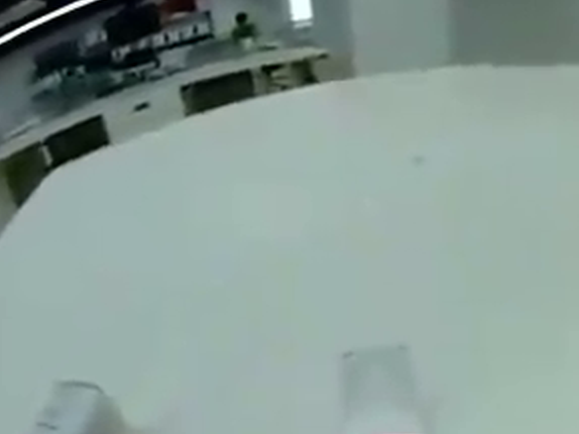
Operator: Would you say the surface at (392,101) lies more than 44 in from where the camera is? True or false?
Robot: false
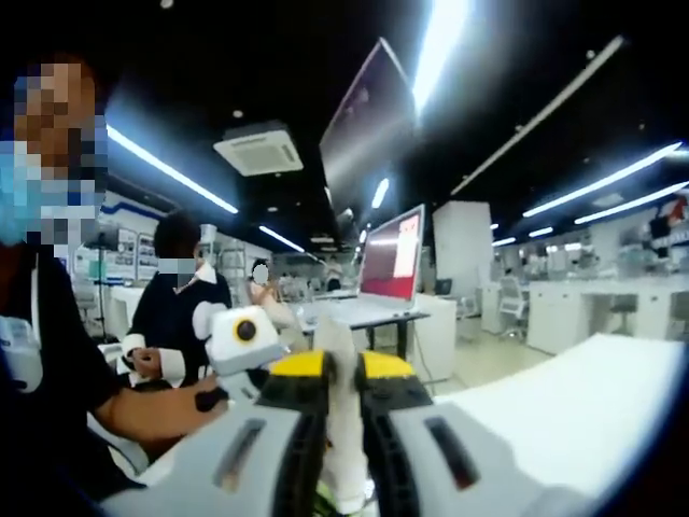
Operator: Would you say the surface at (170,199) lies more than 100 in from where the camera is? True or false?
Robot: true
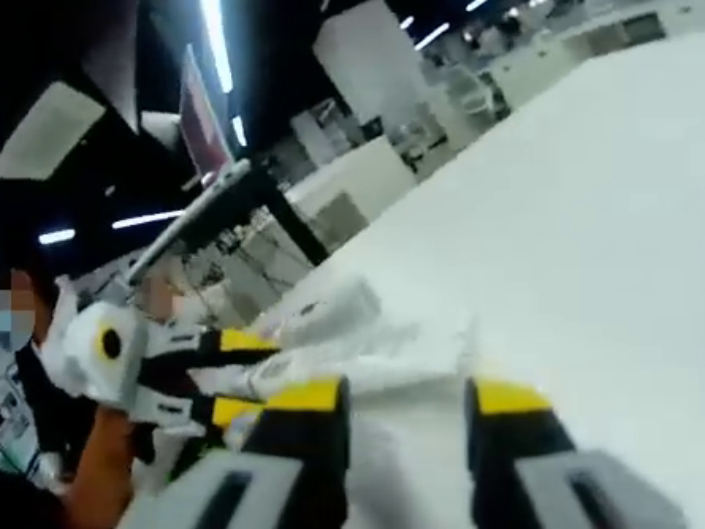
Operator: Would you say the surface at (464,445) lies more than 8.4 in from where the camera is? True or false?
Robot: false
